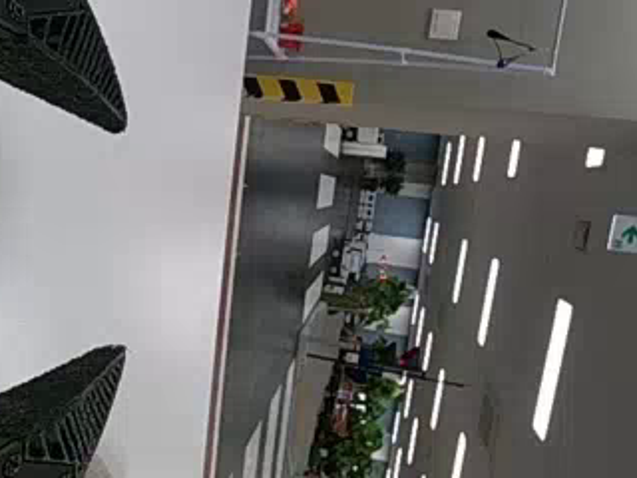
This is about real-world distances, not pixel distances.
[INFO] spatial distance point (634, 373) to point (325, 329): 20.2 ft.
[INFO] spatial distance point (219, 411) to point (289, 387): 9.8 ft.
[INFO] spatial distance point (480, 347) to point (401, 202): 21.3 ft.
